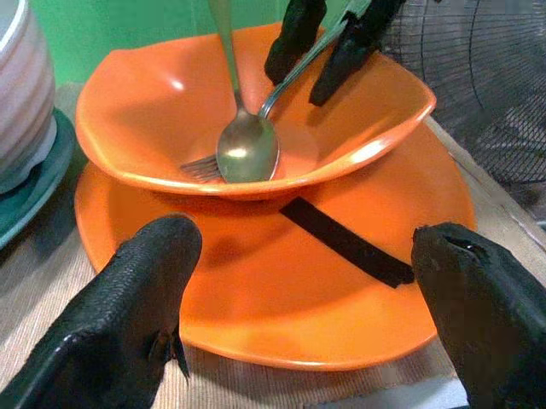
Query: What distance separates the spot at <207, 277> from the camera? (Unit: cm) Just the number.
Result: 16.0
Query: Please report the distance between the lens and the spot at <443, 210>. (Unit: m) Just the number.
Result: 0.173
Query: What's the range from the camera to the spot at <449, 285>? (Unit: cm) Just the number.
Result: 8.1
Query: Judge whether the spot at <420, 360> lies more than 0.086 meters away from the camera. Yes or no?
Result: yes
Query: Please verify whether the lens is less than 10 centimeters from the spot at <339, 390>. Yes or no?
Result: no
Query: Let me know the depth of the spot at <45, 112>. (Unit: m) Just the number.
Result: 0.187
